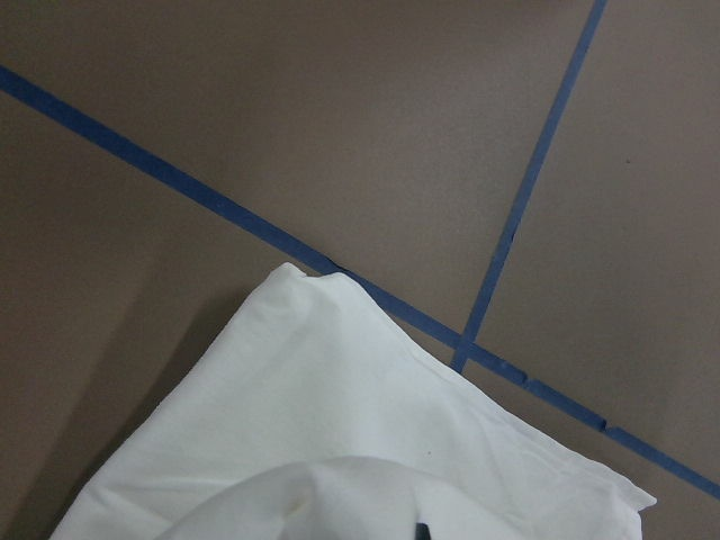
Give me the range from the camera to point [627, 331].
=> Approximately 37.6 cm.
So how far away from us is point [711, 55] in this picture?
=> Approximately 43.7 cm.
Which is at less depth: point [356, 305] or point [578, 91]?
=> Point [356, 305].
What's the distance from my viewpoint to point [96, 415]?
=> Approximately 24.0 cm.
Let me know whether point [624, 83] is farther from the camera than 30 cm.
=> Yes.
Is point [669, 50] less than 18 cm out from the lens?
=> No.
